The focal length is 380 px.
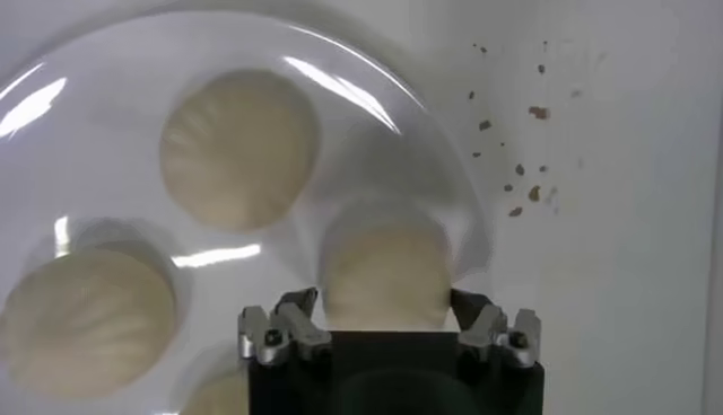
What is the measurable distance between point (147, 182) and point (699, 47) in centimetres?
39.6

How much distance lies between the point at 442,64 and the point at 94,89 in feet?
0.673

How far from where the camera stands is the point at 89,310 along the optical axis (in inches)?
7.09

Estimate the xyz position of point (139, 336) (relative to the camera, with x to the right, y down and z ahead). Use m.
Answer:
(-0.115, 0.064, 0.190)

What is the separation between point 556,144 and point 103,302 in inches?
11.58

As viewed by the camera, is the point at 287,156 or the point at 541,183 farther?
the point at 541,183

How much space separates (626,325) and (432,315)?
0.576ft

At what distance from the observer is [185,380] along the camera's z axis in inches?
9.29

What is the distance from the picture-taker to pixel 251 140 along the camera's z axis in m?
0.205

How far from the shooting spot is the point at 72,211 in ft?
0.693

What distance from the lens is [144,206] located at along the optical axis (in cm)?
22.0

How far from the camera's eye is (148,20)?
0.194 metres

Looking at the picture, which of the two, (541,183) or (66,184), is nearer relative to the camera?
(66,184)

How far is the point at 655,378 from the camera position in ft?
0.977

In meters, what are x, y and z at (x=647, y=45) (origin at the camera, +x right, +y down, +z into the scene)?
(0.206, -0.122, 0.271)

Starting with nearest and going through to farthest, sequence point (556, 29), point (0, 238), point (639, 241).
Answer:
point (0, 238) → point (556, 29) → point (639, 241)

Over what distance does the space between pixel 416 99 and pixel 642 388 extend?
0.292 meters

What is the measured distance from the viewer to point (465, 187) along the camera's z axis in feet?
0.796

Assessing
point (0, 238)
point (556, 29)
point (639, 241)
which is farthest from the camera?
point (639, 241)

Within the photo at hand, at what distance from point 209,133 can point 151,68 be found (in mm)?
50

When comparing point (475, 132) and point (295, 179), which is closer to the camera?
point (295, 179)

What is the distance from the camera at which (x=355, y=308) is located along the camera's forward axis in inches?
8.91

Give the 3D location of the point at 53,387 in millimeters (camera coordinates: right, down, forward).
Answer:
(-152, 85, 181)
